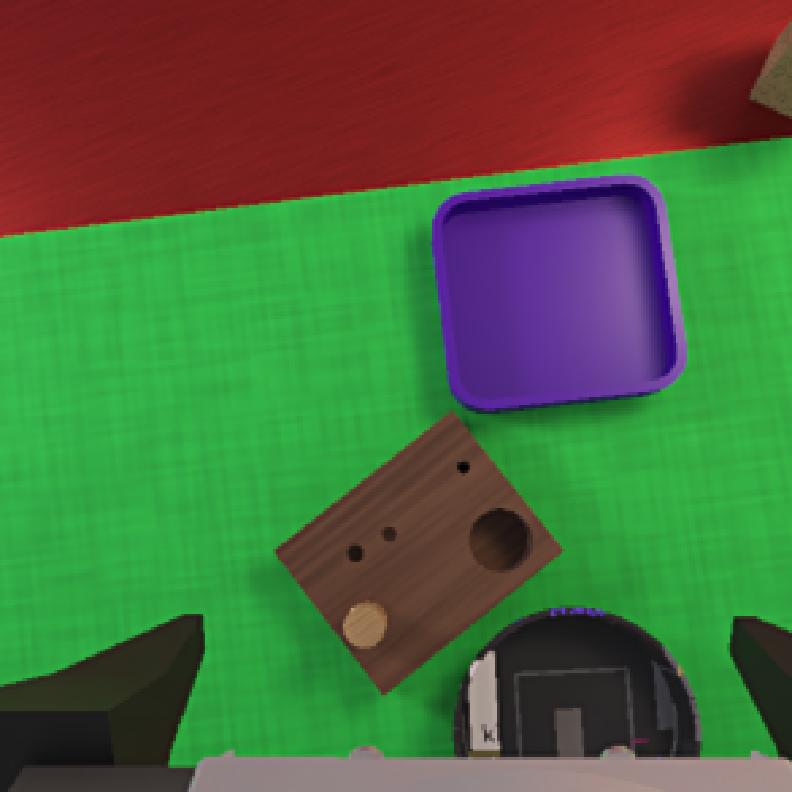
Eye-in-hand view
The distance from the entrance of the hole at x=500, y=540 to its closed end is 2.0 centimeters.
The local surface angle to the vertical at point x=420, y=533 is 90°.
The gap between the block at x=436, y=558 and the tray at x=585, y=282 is 0.7 centimeters.
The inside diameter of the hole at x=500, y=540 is 3.0 centimeters.
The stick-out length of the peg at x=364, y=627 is 2.0 centimeters.
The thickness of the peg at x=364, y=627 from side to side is 1.8 centimeters.
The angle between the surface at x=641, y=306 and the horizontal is 0°.
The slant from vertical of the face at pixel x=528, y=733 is 90°.
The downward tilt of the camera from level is 81°.
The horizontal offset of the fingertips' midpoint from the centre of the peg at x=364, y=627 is 4.5 centimeters.
